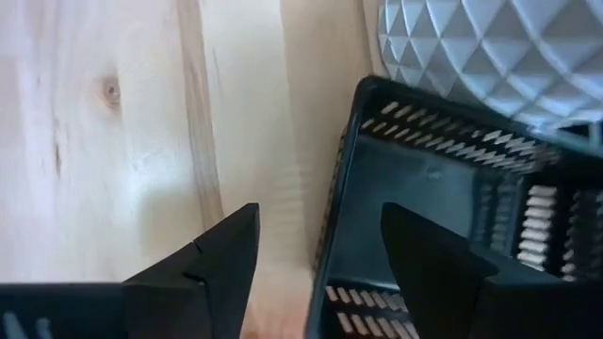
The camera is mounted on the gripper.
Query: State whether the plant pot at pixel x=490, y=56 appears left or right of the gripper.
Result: Right, judging by the image.
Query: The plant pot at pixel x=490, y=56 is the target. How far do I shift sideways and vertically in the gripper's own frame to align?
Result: Move 62 millimetres right and 55 millimetres up.
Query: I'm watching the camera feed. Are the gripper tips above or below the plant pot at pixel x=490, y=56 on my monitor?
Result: The gripper tips appear below the plant pot at pixel x=490, y=56 in the photo.
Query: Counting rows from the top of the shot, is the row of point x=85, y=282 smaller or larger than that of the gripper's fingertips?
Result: The row number is larger for point x=85, y=282.
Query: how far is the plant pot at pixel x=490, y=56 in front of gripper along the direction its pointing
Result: Something like 29 millimetres.
